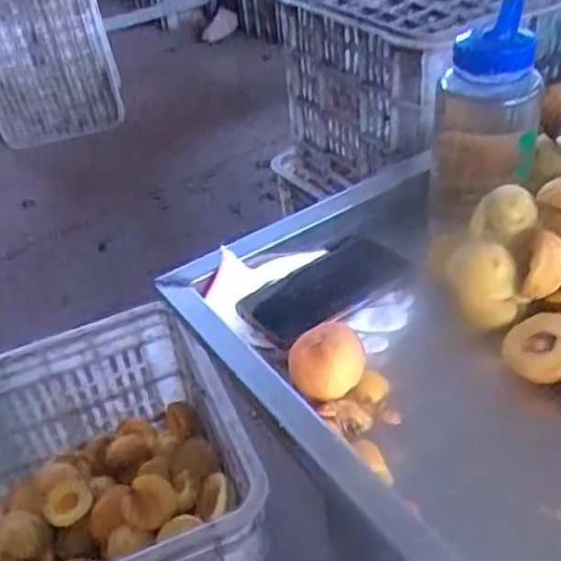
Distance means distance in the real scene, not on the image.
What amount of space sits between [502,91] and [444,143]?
7.4cm

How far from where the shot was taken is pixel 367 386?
540mm

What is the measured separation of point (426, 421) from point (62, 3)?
72.96 inches

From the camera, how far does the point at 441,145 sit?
25.00 inches

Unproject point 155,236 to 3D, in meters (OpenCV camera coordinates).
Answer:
(-0.317, -0.112, 1.666)

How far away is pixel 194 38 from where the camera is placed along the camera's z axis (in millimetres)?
2600

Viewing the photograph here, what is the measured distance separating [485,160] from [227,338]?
30.9 cm

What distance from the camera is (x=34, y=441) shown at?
36.16 inches

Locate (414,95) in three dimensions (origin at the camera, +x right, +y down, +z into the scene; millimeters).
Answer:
(158, -219, 789)

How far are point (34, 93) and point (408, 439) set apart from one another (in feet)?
5.694

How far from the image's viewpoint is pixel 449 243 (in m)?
0.624

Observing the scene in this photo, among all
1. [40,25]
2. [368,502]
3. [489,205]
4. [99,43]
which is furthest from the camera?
[99,43]

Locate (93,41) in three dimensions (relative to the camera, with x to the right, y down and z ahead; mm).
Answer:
(-590, -753, 2082)

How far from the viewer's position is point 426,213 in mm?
693

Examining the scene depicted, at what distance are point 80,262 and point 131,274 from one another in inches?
4.80

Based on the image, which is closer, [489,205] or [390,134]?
[489,205]

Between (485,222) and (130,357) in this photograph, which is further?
(130,357)

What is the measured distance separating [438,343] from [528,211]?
0.141m

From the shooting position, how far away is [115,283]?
5.177ft

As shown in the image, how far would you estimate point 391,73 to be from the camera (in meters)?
0.794

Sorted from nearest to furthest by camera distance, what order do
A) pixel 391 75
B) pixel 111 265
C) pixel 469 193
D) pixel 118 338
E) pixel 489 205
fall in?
pixel 489 205, pixel 469 193, pixel 391 75, pixel 118 338, pixel 111 265

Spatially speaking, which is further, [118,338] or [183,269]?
[118,338]

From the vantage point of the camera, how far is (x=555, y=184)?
566 mm
